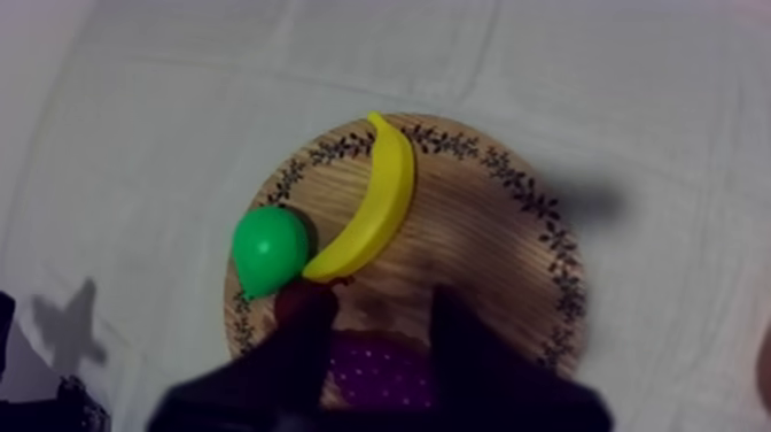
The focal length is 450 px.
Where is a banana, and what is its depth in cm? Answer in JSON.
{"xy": [367, 233], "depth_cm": 33.2}
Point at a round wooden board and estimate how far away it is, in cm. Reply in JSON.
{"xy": [483, 241], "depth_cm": 33.8}
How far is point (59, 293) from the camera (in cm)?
47.4
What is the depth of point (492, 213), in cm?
33.7
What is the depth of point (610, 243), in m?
0.314
